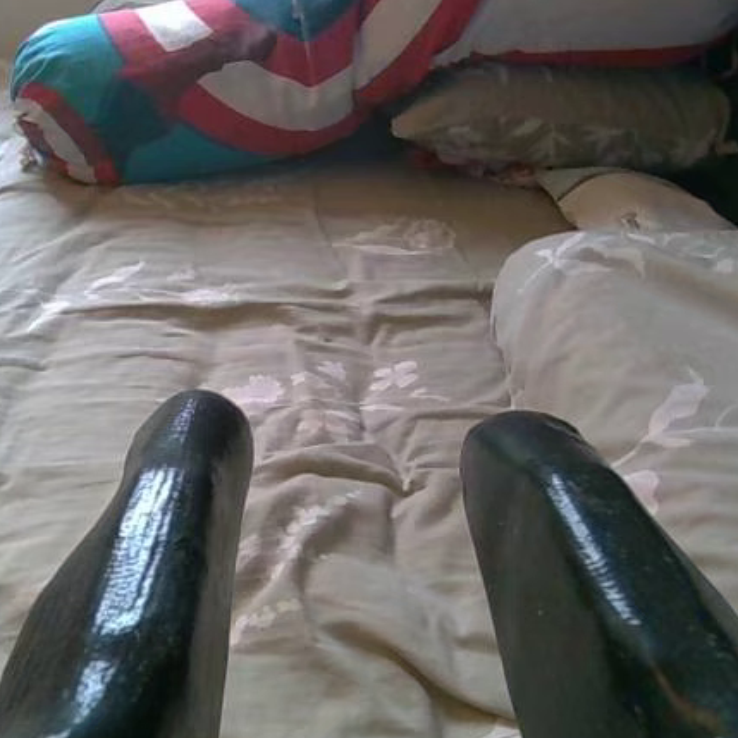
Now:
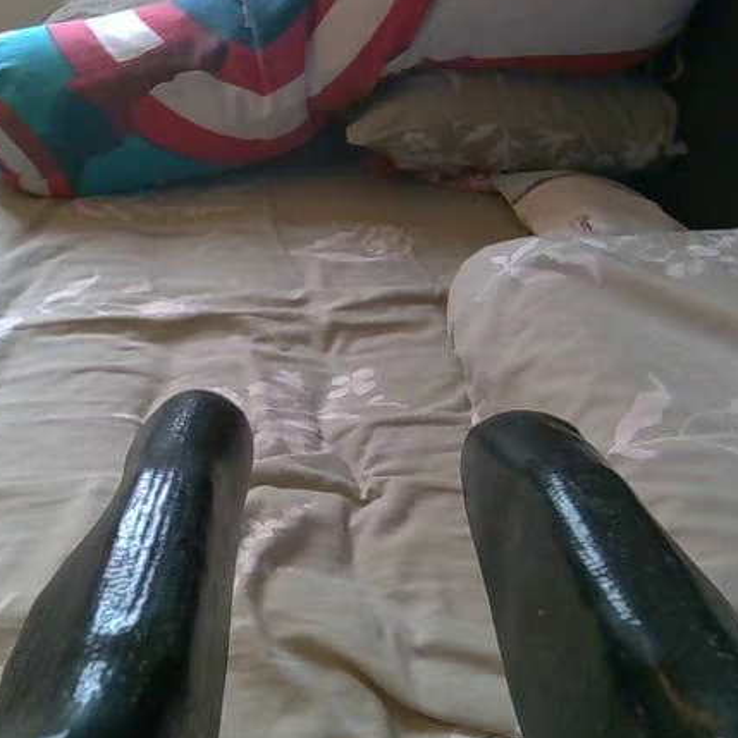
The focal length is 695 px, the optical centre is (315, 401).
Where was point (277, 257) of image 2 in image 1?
[320, 248]
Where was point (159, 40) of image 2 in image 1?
[208, 30]
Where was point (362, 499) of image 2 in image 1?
[404, 490]
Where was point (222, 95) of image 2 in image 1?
[269, 86]
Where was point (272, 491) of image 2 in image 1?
[316, 479]
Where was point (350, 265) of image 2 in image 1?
[392, 258]
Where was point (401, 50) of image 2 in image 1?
[449, 43]
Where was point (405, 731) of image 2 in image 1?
[448, 720]
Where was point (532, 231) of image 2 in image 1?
[577, 227]
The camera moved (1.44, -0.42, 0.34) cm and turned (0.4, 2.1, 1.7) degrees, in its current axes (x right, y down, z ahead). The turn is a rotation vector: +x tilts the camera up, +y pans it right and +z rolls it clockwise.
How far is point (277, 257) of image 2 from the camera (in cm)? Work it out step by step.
Same point in image 1: (320, 248)
Lens distortion: small
Without the rotation = (320, 248) rotated by (-0.4, -2.1, -1.7) degrees = (290, 253)
Shift in x = 290 - 277 = 13 px
Pixels from centre = 290 - 315 = -25 px
Depth = (focal length * move right - pixels from centre * move ahead) / shift = (695 * 1.44 - (-25) * 0.34) / 13 = (1000.8 - (-8.5)) / 13 = 1009.3 / 13 = 77.6 cm
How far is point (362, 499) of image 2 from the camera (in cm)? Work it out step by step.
Same point in image 1: (404, 490)
Lens distortion: small
Without the rotation = (404, 490) rotated by (-0.4, -2.1, -1.7) degrees = (381, 492)
Shift in x = 381 - 362 = 19 px
Pixels from centre = 381 - 315 = 66 px
Depth = (focal length * move right - pixels from centre * move ahead) / shift = (695 * 1.44 - 66 * 0.34) / 19 = (1000.8 - 22.44) / 19 = 978.36 / 19 = 51.5 cm
